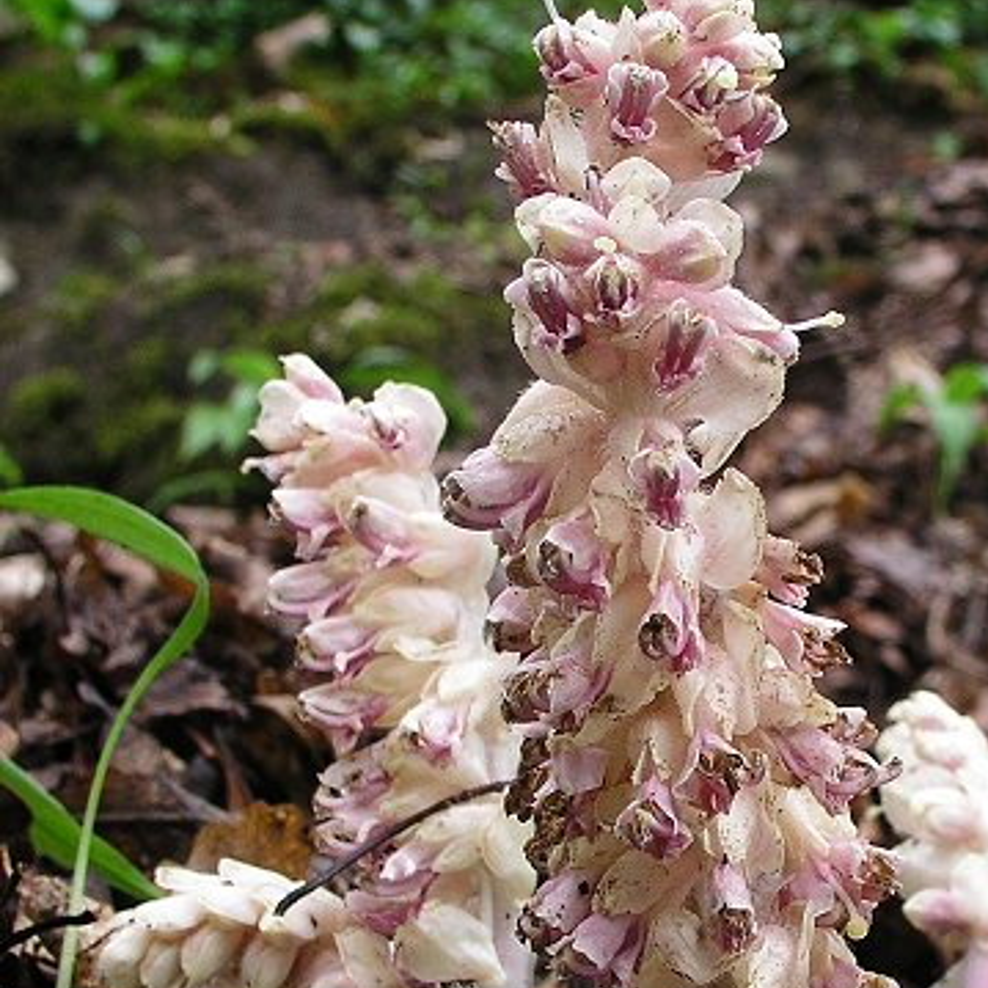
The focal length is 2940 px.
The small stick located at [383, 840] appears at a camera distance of 32.4 cm.
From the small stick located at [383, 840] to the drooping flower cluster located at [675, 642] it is 6.2 cm.
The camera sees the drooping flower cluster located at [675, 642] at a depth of 27.3 cm.
